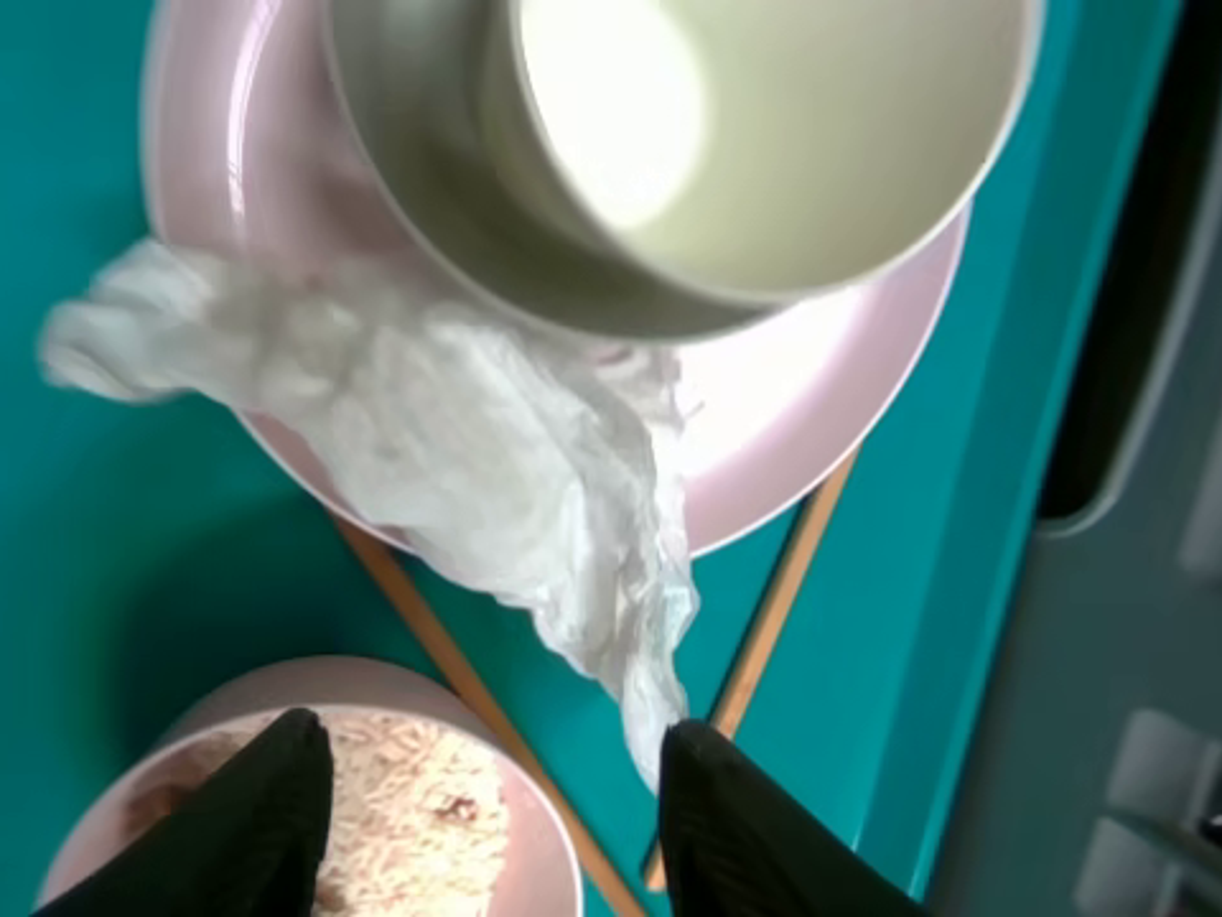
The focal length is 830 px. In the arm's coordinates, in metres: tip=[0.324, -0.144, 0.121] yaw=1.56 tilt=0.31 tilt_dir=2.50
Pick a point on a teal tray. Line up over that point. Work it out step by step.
Teal tray: at (120, 564)
Going straight down, the gripper lands at: (427, 559)
Offset right in the image ≈ -0.071 m
Offset up in the image ≈ -0.016 m
Image right, in the arm's axes = (cos(yaw), sin(yaw)) = (cos(1.56), sin(1.56)) = (0.011, 1.000)
Image up, in the arm's axes = (-sin(yaw), cos(yaw)) = (-1.000, 0.011)
Move = offset right * image right + offset up * image up = -0.071 * (0.011, 1.000) + (-0.016) * (-1.000, 0.011) = (0.015, -0.071) m
New position = tip + move = (0.324, -0.144) + (0.015, -0.071) = (0.339, -0.215) m
Distance to move = sqrt(0.015^2 + (-0.071)^2) = 0.073 m
Already lined up (within 0.02 m)? 0.073 >= 0.02, so no
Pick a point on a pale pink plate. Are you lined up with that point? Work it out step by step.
Pale pink plate: at (260, 189)
Going straight down, the gripper lands at: (427, 559)
Offset right in the image ≈ -0.032 m
Offset up in the image ≈ 0.074 m
Image right, in the arm's axes = (cos(yaw), sin(yaw)) = (cos(1.56), sin(1.56)) = (0.011, 1.000)
Image up, in the arm's axes = (-sin(yaw), cos(yaw)) = (-1.000, 0.011)
Move = offset right * image right + offset up * image up = -0.032 * (0.011, 1.000) + 0.074 * (-1.000, 0.011) = (-0.074, -0.031) m
New position = tip + move = (0.324, -0.144) + (-0.074, -0.031) = (0.250, -0.175) m
Distance to move = sqrt((-0.074)^2 + (-0.031)^2) = 0.080 m
Lined up (within 0.02 m)? 0.080 >= 0.02, so no
